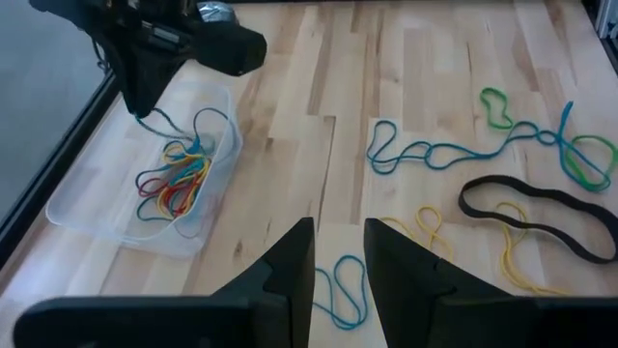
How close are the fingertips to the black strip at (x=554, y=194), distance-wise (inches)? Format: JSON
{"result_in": 12.9}
